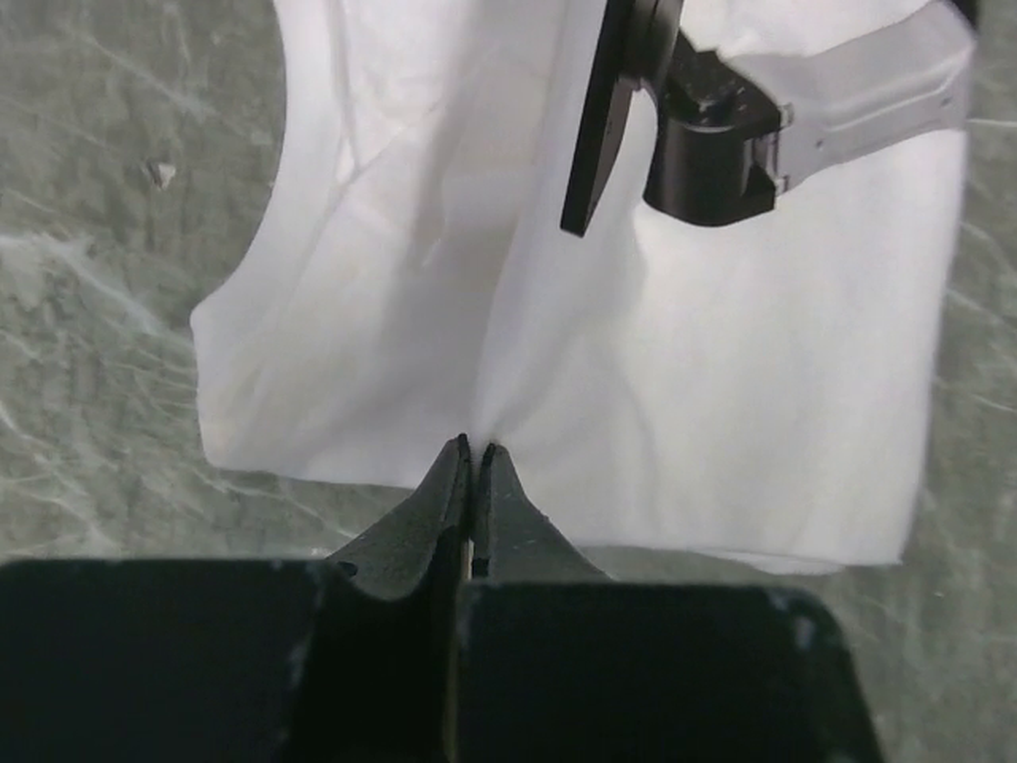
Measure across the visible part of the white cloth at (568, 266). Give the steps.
Real size ≈ 26.4 cm
Endpoints: (271, 202), (934, 346)
Size in the image = √((934 − 271)² + (346 − 202)²) = 678 px
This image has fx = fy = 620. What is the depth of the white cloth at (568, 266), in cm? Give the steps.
Distance from the camera = focal length × real size / size in the image = 620 × 26.4 / 678 = 24.1 cm
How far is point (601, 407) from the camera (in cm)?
22.8
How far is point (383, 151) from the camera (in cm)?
22.2
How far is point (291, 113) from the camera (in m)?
0.221
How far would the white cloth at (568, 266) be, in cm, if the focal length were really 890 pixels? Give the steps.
Distance from the camera = focal length × real size / size in the image = 890 × 26.4 / 678 = 34.7 cm
